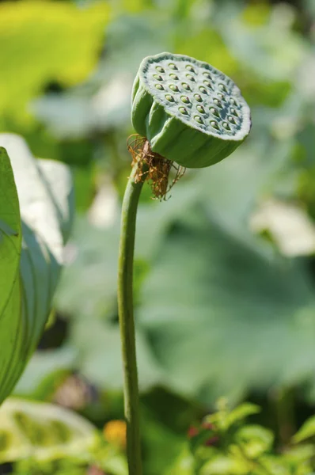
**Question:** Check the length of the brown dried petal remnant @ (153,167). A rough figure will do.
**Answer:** About 51 mm.

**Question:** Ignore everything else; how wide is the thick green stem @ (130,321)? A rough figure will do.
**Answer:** About 9 mm.

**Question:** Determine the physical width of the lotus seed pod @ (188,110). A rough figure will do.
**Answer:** About 91 mm.

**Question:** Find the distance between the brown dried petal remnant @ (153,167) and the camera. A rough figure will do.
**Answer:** About 818 mm.

